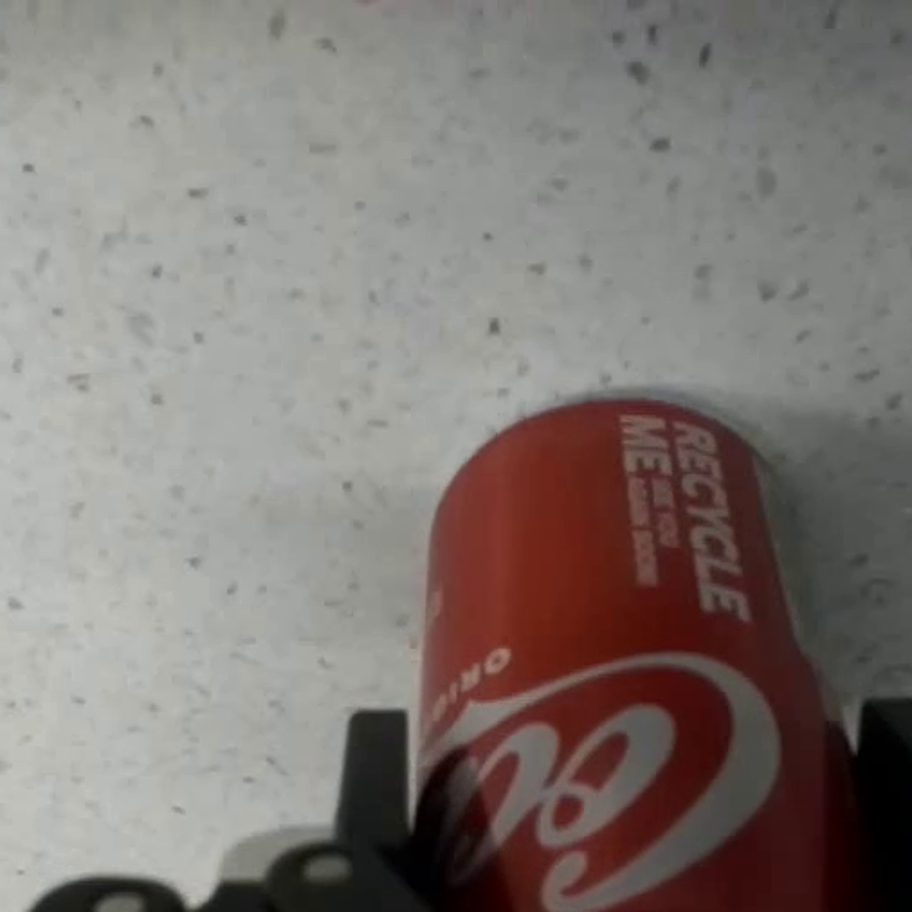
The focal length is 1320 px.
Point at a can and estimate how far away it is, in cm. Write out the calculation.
Location: (608, 541)
Endpoints: (437, 813), (832, 706)
Span in the image = √((832 - 437)² + (813 - 706)²) = 409 px
Real span ≈ 4.9 cm
Distance = focal length × real span / span in the image = 1320 × 4.9 / 409 = 15.8 cm
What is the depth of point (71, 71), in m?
0.17
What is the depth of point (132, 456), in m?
0.21
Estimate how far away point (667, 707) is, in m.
0.15
